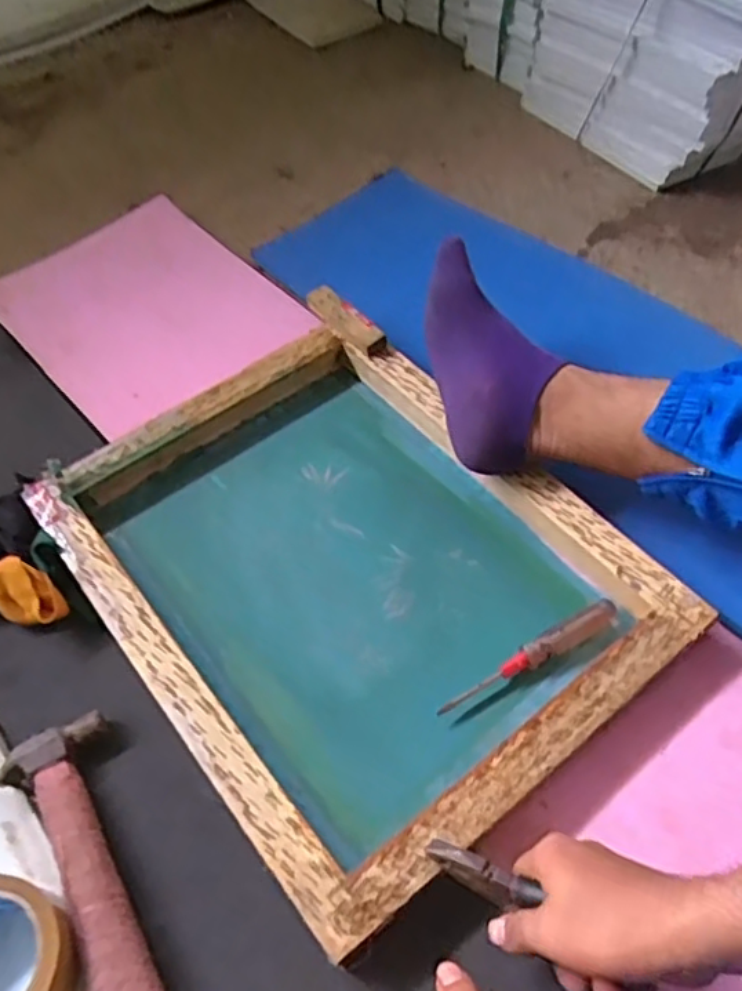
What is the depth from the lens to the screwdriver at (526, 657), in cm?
61.3
